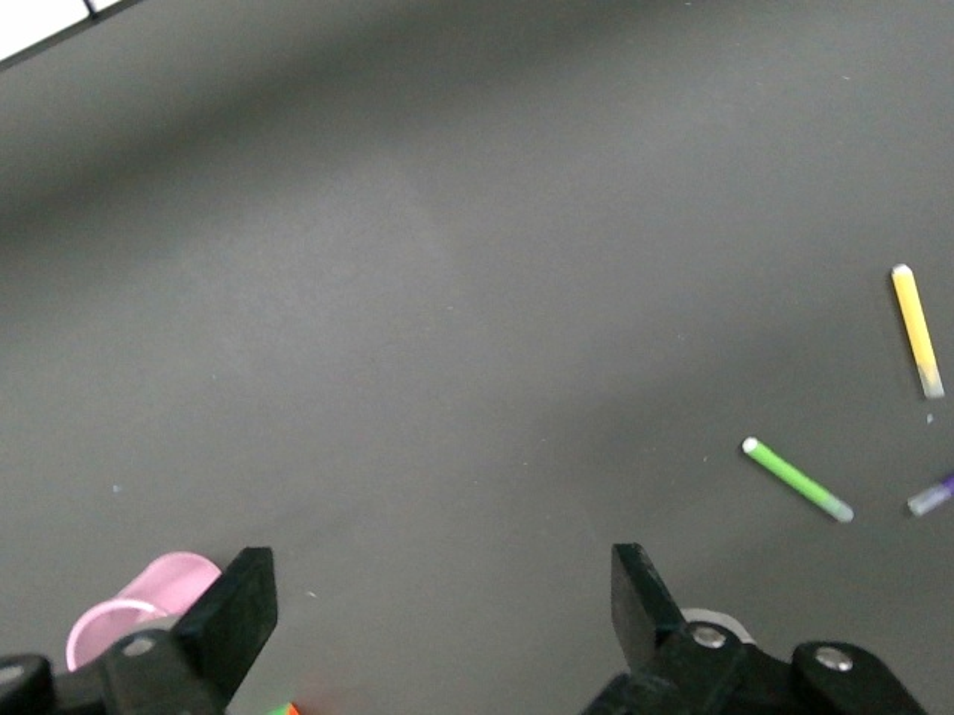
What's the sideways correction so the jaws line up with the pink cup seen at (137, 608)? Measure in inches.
left: 10.9 in

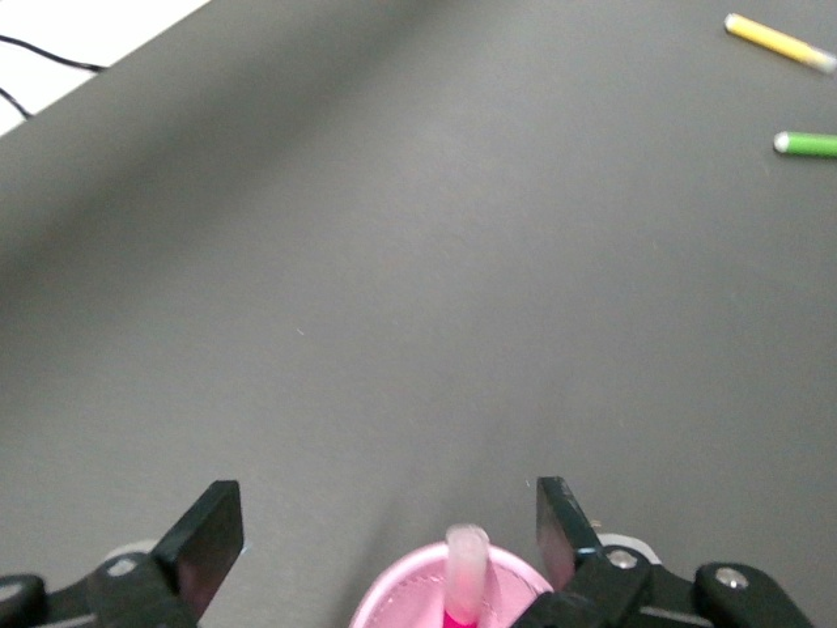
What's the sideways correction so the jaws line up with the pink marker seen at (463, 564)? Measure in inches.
right: 1.2 in

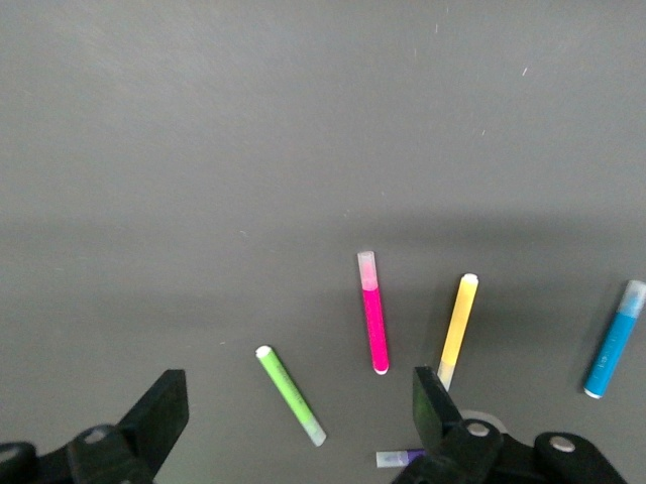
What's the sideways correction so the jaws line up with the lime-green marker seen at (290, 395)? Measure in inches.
left: 1.1 in

